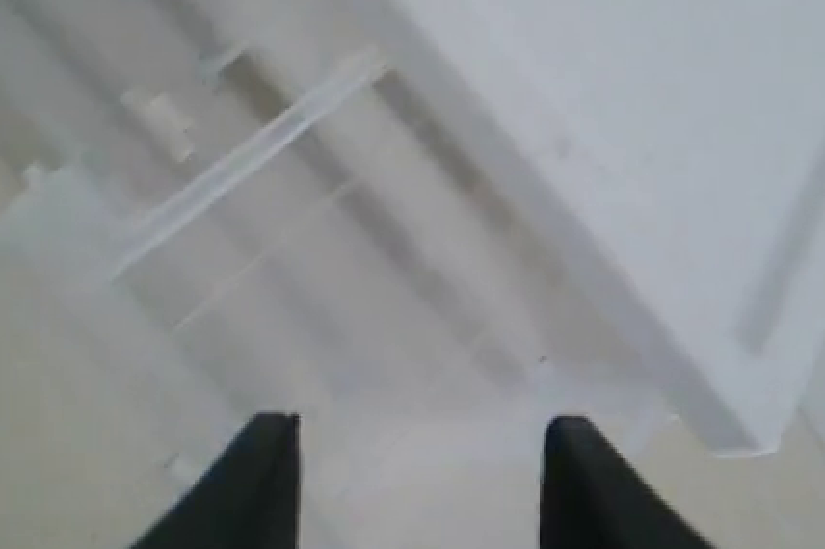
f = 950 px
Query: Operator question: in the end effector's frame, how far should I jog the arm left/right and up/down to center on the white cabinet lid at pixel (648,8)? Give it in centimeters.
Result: Shift 6.5 cm to the right and 3.4 cm up.
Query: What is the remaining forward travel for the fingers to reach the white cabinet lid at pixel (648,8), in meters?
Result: Close to 0.185 m.
